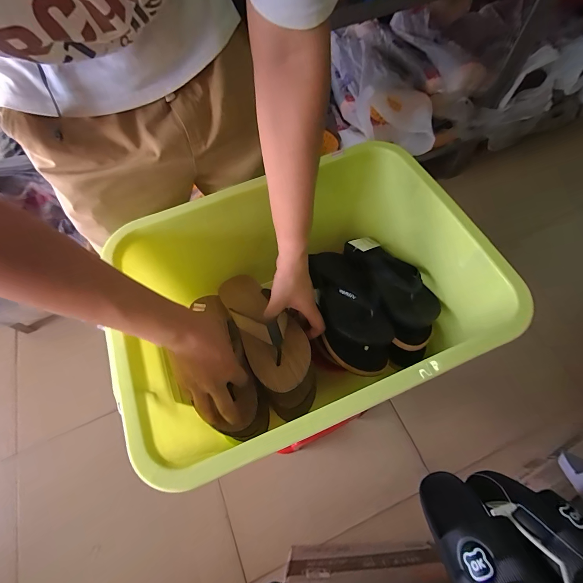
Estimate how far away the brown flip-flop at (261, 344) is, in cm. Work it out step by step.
Edge pixels: (237, 275), (294, 389)
Real size ≈ 21.6 cm
Apparent size = √((294 − 237)² + (389 − 275)²) = 127 px
Focal length ≈ 310 px
Distance = focal length × real size ÷ apparent size = 310 × 21.6 ÷ 127 = 52.7 cm
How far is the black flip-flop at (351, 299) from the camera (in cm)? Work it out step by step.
Edge pixels: (321, 253), (370, 347)
Real size ≈ 18.8 cm
Apparent size = √((370 − 321)² + (347 − 253)²) = 106 px
Distance = focal length × real size ÷ apparent size = 310 × 18.8 ÷ 106 = 55.0 cm
